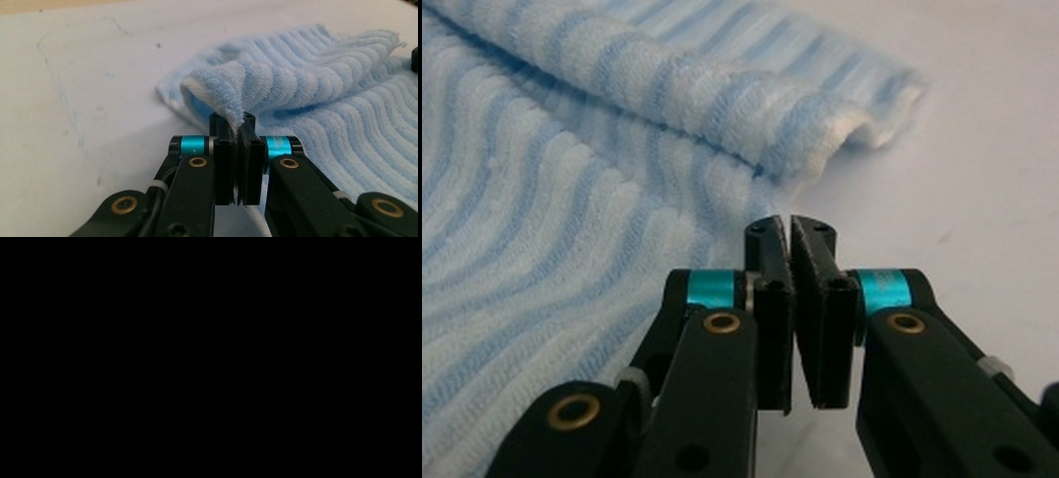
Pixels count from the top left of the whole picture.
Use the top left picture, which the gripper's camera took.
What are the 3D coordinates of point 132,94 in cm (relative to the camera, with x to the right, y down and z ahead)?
(-6.0, -1.9, 16.7)

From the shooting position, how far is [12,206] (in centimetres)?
10.9

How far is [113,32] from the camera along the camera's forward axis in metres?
0.211

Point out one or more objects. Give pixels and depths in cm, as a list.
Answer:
- towel (319, 99): 16.9 cm

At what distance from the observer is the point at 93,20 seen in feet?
0.716

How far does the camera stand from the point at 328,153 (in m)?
0.153

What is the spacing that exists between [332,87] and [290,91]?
0.048 meters

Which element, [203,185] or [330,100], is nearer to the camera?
[203,185]

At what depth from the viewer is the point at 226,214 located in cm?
12.3

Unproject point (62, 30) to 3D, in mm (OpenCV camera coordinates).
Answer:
(-139, -84, 201)

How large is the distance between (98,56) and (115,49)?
0.017 m

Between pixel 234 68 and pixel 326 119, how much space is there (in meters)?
0.085

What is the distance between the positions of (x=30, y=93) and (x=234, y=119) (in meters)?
0.151

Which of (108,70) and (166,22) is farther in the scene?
(166,22)

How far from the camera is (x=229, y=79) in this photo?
124mm

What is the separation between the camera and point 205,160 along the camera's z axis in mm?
73

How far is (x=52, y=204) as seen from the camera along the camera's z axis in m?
0.112

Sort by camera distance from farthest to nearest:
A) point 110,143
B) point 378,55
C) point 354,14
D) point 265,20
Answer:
point 354,14
point 265,20
point 378,55
point 110,143
